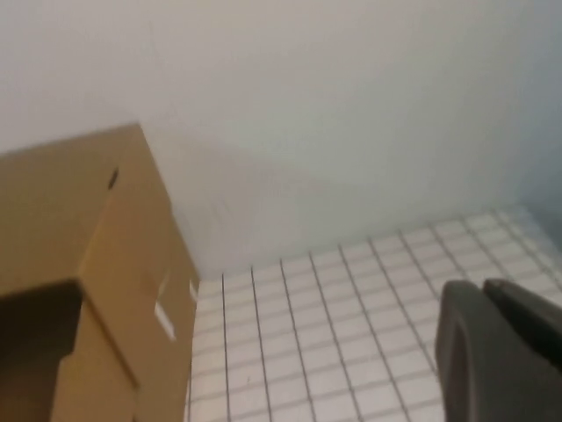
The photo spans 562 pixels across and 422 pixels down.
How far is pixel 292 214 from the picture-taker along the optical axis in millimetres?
779

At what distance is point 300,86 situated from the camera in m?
0.658

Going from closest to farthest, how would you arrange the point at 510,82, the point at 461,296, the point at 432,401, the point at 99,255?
the point at 461,296 < the point at 99,255 < the point at 432,401 < the point at 510,82

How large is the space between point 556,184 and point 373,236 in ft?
0.925

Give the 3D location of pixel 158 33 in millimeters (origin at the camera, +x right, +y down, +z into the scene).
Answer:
(-130, -206, 600)

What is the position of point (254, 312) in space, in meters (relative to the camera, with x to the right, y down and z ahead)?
(-0.028, 0.137, 0.757)

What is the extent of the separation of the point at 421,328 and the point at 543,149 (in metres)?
0.327

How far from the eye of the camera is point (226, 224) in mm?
774

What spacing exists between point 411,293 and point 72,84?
19.70 inches

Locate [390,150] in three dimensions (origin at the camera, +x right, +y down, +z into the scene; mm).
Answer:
(161, -91, 733)

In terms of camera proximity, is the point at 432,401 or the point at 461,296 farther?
the point at 432,401

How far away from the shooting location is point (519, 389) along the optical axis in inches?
2.87

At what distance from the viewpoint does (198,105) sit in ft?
2.152

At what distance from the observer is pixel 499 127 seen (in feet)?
2.403

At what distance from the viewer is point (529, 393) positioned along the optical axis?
0.072m

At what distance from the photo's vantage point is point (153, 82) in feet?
2.073

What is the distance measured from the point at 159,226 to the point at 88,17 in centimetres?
25.0

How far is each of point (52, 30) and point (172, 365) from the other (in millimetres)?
396

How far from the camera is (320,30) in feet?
2.036

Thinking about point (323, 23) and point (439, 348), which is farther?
point (323, 23)

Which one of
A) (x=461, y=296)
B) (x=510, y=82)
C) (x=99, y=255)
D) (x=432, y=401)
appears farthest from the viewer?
(x=510, y=82)

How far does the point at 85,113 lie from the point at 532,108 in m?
0.581

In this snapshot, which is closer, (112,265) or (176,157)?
(112,265)
